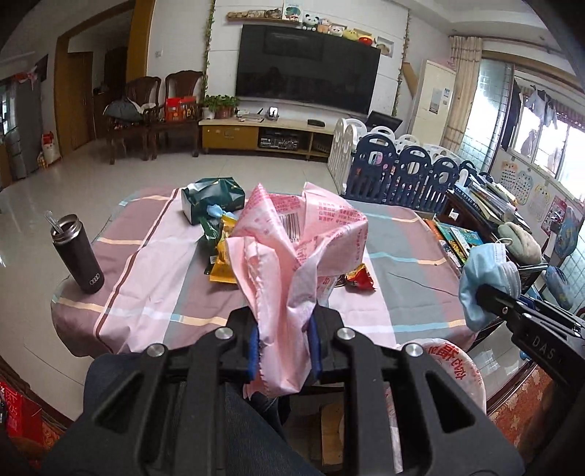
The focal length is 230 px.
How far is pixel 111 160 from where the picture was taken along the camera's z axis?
2.043 m

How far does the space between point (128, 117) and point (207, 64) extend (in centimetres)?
112.1

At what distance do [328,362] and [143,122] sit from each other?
9.303ft

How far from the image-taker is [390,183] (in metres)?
1.711

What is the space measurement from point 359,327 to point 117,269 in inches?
19.89

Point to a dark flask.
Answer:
(78,252)

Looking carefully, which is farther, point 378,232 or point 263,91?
point 263,91

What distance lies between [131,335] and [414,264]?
0.645 meters

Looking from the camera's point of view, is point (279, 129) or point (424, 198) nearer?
point (424, 198)

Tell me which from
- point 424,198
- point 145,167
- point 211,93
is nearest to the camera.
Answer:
point 424,198

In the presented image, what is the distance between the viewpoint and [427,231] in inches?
25.15

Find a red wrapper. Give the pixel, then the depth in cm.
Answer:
(360, 278), 42.7 cm

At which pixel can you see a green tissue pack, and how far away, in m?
[212, 197], 0.541 m

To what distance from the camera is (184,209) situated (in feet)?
1.847

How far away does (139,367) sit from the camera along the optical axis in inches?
2.08

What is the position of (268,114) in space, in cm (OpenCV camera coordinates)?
(-16.5, -138.0, 230.8)

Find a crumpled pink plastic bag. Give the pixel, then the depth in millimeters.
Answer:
(300, 234), 129 millimeters

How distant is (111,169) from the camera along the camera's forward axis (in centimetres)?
194.9

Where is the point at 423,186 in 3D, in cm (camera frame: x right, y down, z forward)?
(125.8, -43.4, 170.3)

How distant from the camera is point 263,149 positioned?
2.340 metres

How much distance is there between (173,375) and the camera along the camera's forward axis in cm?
6.1
